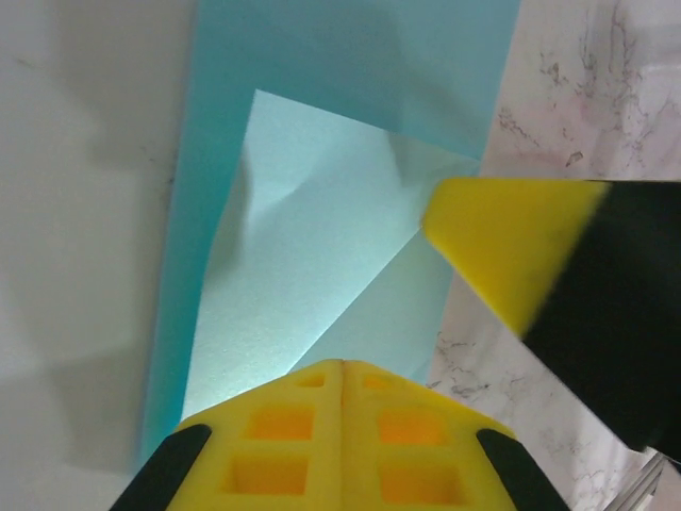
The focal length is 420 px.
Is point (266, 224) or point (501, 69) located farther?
point (501, 69)

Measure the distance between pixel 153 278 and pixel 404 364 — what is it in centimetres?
9.1

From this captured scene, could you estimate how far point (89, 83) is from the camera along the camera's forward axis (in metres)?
0.069

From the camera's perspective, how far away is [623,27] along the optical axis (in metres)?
0.176

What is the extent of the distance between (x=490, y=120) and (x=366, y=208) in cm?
5.7

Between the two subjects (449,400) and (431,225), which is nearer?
(449,400)

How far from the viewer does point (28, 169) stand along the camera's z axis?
6.7cm

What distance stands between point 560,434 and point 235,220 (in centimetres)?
27.0

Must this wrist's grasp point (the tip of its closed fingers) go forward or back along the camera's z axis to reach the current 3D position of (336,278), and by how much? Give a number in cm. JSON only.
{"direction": "forward", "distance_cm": 1.9}

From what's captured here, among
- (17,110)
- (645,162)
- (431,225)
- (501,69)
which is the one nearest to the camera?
(17,110)

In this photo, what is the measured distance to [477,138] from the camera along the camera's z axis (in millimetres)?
135

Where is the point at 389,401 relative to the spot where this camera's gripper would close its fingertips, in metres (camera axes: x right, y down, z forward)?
(0.008, -0.004, -0.024)

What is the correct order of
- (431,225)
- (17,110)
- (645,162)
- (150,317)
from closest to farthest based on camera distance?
(17,110), (150,317), (431,225), (645,162)

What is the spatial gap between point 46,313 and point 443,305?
0.380 ft

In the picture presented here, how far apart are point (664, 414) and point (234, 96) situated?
0.103 m

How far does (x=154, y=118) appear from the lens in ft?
0.249

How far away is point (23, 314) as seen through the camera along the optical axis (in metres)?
0.071

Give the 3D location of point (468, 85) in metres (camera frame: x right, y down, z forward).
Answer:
(0.039, -0.051, 0.126)

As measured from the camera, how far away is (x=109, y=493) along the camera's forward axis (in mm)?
89

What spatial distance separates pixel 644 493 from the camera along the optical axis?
529 mm

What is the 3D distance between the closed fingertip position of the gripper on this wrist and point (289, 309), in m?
0.024

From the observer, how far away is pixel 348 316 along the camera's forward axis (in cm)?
12.1

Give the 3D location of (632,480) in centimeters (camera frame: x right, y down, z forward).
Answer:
(32.7, 25.3, 46.0)

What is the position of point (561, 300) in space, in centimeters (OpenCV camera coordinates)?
(4.4, 0.9, 8.2)

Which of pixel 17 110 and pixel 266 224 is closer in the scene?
pixel 17 110

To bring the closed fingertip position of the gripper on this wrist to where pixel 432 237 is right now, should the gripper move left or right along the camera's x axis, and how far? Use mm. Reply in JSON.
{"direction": "right", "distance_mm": 23}

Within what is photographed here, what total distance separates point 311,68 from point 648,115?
21.3 centimetres
